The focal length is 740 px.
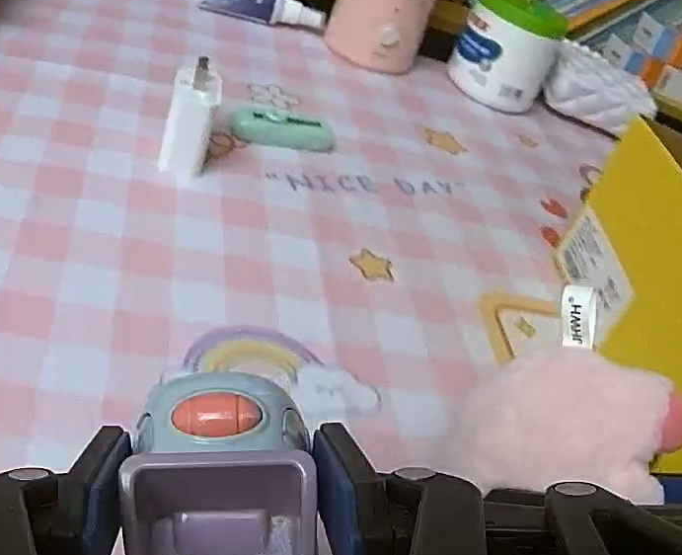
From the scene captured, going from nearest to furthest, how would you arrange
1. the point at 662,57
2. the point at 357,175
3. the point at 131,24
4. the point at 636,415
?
1. the point at 636,415
2. the point at 357,175
3. the point at 131,24
4. the point at 662,57

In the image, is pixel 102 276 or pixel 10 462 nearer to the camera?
pixel 10 462

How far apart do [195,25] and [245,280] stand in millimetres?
335

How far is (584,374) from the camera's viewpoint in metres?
0.223

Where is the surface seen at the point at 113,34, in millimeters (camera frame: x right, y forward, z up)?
(-181, 557, 199)

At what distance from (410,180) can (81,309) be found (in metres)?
0.275

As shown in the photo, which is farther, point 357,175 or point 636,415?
point 357,175

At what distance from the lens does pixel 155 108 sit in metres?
0.486

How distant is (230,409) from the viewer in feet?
0.438

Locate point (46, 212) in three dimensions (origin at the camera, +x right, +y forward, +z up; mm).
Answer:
(-154, 366, 34)

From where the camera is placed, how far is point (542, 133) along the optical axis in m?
0.694

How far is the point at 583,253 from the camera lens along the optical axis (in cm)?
47.4

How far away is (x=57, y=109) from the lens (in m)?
0.444

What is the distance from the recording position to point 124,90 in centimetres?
49.1

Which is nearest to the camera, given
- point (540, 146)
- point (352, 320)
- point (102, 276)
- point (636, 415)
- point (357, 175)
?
point (636, 415)

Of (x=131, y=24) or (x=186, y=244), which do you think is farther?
(x=131, y=24)

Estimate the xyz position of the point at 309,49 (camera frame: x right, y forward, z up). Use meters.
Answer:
(-0.026, 0.655, 0.208)

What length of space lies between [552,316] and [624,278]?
5.5 centimetres

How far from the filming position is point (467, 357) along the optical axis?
0.395 metres

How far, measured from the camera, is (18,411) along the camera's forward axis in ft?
0.892

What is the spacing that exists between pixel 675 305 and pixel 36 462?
32.1cm

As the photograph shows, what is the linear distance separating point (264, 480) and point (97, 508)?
28 mm

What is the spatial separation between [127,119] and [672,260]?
346mm
